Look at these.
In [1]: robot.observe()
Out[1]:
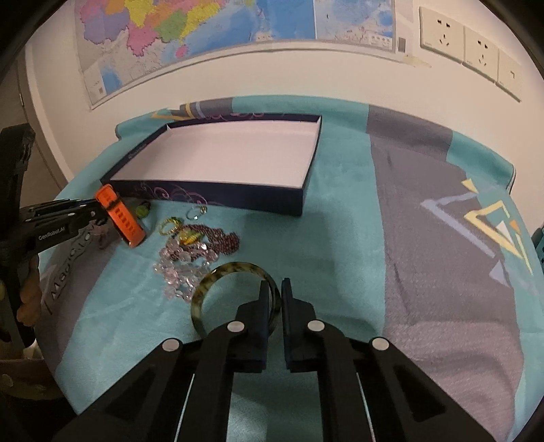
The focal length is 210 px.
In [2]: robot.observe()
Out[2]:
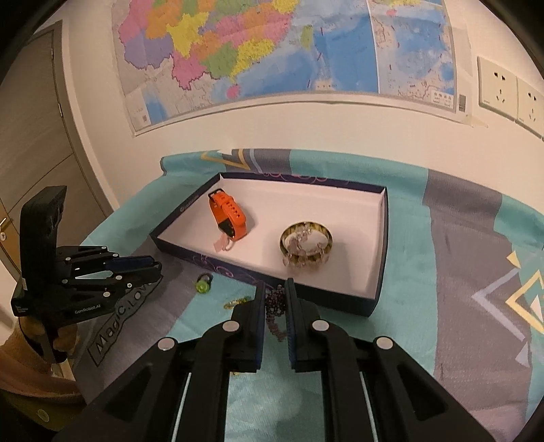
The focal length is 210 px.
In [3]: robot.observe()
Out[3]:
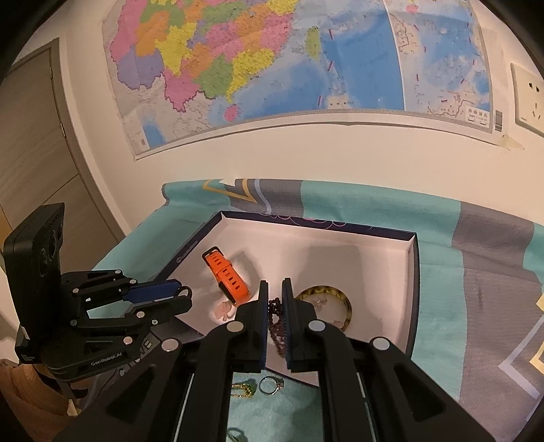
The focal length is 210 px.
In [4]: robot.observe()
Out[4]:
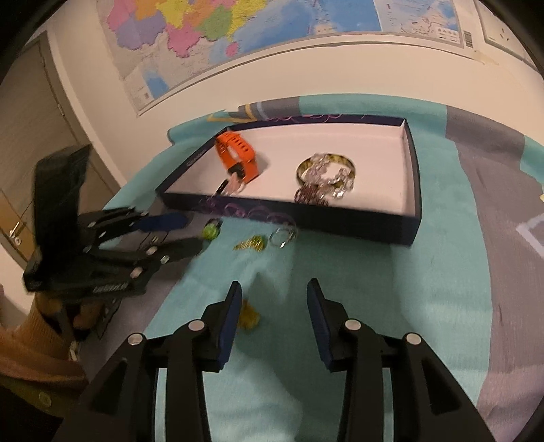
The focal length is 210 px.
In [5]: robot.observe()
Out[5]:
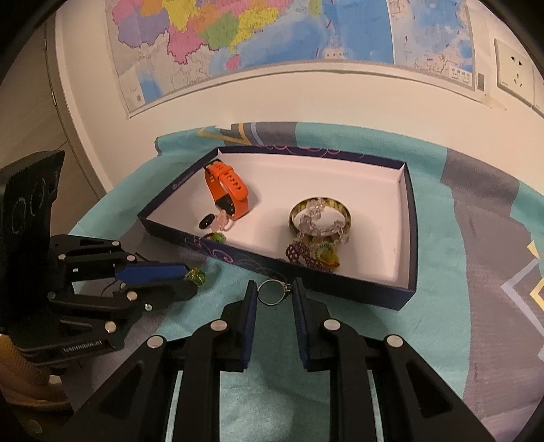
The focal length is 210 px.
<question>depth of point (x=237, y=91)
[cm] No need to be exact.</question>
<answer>about 33 cm</answer>
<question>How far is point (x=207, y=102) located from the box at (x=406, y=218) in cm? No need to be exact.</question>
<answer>about 44 cm</answer>
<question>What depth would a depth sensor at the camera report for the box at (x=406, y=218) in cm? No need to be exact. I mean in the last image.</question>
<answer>about 18 cm</answer>
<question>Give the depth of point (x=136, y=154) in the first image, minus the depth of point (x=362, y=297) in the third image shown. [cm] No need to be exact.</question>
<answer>9 cm</answer>
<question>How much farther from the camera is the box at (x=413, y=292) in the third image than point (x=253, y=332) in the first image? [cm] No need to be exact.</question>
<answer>9 cm</answer>
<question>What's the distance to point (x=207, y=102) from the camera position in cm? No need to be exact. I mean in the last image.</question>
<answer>about 38 cm</answer>
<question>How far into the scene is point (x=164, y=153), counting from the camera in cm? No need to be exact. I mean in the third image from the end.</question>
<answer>about 49 cm</answer>
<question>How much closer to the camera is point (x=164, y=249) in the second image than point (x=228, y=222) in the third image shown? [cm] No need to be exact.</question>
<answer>8 cm</answer>
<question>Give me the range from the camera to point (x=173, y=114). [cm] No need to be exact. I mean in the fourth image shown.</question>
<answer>about 49 cm</answer>
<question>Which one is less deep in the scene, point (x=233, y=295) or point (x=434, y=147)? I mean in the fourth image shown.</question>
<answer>point (x=233, y=295)</answer>
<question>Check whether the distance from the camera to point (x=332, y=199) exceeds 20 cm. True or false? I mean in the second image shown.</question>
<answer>true</answer>
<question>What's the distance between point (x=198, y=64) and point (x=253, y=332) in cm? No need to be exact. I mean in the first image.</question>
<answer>about 48 cm</answer>
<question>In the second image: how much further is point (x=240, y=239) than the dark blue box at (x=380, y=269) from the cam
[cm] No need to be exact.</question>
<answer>about 10 cm</answer>
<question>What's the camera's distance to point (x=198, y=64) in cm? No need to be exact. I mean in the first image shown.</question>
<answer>about 30 cm</answer>
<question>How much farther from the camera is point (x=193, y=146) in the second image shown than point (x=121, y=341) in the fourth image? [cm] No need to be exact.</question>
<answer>35 cm</answer>
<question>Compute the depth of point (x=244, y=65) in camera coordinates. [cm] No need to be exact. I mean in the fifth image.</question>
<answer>about 28 cm</answer>
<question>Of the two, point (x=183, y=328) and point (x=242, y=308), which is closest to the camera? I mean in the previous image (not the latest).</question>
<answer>point (x=183, y=328)</answer>
